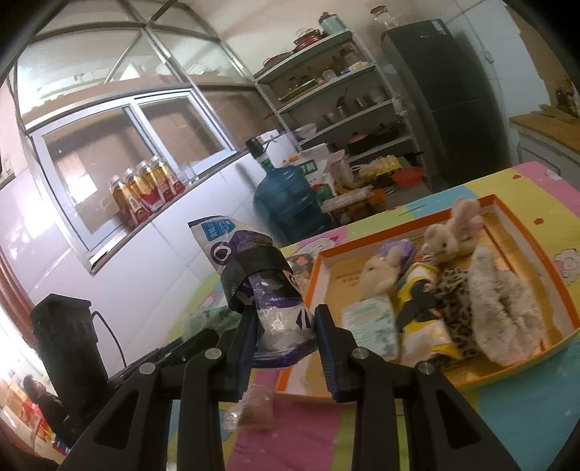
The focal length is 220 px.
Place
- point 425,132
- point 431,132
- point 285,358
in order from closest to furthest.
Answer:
point 285,358, point 431,132, point 425,132

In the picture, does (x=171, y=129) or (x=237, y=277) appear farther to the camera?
(x=171, y=129)

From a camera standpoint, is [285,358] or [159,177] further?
[159,177]

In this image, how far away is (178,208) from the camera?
2.316 ft

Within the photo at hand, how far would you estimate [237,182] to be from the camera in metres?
1.029

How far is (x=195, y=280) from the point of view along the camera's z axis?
68.4 cm

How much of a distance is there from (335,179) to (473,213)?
4.110 feet

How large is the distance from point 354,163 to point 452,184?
91.4 centimetres

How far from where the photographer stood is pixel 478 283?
12.9 cm

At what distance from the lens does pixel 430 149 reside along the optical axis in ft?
5.290

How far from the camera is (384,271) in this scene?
0.222 m

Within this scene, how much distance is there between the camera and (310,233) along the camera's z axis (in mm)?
1132

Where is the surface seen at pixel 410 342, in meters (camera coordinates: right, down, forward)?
(0.103, 0.076, 0.157)

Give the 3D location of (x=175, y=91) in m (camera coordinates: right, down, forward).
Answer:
(-0.641, -0.925, 0.900)

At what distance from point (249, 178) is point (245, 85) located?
1269 millimetres

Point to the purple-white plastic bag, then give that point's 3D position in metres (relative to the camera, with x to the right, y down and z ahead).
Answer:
(254,268), at (-0.018, 0.008, 0.122)

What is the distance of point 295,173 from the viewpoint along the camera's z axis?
999 millimetres

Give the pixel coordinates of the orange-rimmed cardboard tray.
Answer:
(562, 291)

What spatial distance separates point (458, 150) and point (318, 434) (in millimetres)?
1973
